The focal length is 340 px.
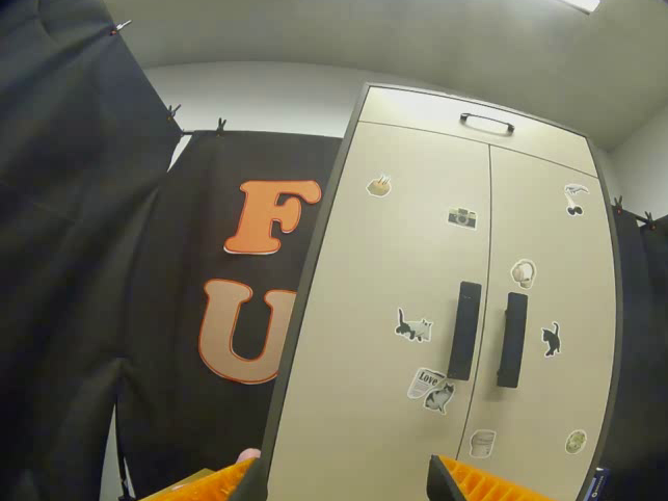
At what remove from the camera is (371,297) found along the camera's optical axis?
17.50 inches

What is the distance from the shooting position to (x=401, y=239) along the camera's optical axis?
0.478 m

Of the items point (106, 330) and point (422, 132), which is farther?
point (106, 330)

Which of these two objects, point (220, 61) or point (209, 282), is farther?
point (220, 61)

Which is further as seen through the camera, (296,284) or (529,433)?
(296,284)

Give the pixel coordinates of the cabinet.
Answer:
(448,336)

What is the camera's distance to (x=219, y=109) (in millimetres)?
1214

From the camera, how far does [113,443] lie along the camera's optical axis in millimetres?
661

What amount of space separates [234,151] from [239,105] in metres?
0.300

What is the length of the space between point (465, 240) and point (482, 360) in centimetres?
20.0

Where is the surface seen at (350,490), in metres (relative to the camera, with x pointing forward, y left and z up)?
(0.337, -0.019, -0.362)

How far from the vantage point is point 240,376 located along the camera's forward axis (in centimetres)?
83.4

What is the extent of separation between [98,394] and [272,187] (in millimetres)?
864

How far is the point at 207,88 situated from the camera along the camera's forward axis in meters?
1.268

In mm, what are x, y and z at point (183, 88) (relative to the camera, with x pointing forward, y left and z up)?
(1271, 696, 886)

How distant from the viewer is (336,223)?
0.498m

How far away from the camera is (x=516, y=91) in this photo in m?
1.242
